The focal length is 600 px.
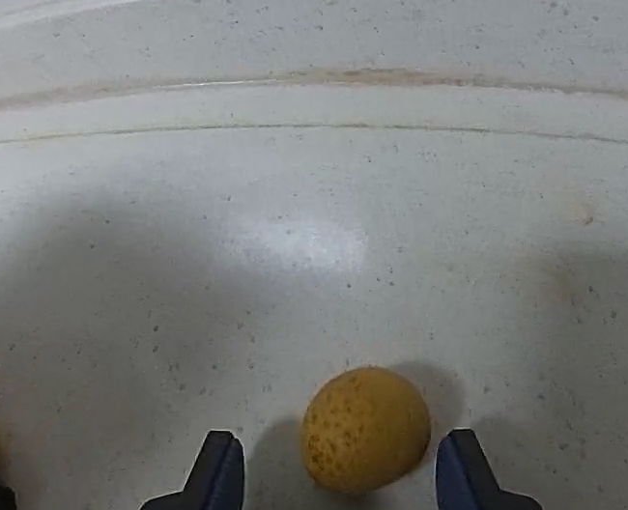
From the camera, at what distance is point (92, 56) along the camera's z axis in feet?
0.78

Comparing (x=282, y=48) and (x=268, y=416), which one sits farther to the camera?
(x=282, y=48)

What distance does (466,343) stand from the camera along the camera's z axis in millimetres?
148

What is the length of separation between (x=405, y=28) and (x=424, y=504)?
0.16 m

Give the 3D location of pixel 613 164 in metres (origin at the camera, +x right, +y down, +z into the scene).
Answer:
(0.102, -0.032, 0.184)

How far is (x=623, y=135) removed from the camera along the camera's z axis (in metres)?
0.19

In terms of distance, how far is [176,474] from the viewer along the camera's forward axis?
0.441ft

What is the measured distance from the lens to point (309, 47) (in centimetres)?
22.1

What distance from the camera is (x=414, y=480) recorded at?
0.416ft

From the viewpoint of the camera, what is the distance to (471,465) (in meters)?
0.10

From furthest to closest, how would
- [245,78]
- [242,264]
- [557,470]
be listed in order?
1. [245,78]
2. [242,264]
3. [557,470]

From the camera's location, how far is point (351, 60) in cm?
22.2

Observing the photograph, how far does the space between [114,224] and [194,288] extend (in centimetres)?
4.5

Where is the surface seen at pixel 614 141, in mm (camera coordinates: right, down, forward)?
(107, -42, 192)

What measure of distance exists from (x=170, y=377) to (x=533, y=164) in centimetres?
13.3

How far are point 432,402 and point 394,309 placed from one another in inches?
1.15

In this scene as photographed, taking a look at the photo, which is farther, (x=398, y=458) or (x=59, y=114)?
(x=59, y=114)
